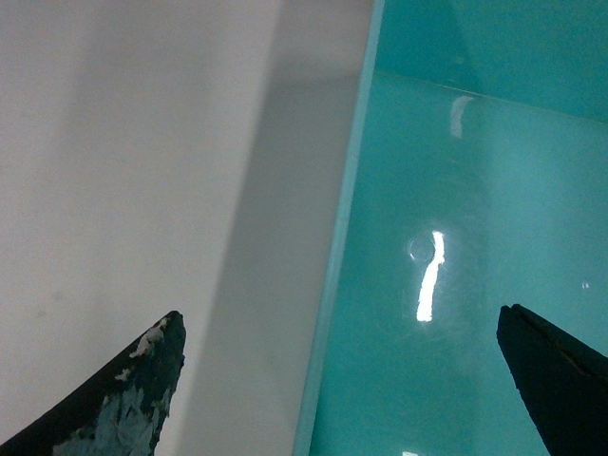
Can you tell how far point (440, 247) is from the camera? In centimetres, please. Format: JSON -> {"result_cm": 20.3}
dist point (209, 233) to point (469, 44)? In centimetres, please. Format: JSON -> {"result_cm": 16.8}
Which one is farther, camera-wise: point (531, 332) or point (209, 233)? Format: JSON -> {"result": "point (209, 233)"}
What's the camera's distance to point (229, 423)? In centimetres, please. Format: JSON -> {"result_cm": 17.4}
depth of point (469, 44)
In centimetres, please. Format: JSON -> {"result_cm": 19.9}
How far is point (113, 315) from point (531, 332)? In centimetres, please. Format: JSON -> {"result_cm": 17.4}
